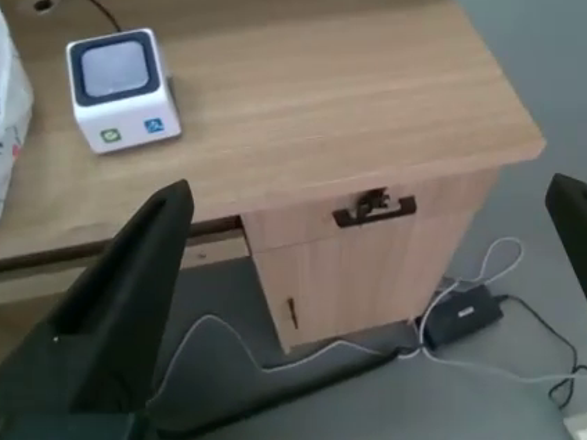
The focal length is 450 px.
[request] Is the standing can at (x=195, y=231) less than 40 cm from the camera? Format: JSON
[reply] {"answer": null}
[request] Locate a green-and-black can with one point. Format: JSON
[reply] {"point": null}
[request] Find the distance between the spot at pixel (x=544, y=240) and the spot at pixel (x=92, y=162). Report lengths in cm. Format: JSON
[reply] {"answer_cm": 121.0}
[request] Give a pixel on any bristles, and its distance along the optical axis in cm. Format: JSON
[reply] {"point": null, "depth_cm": null}
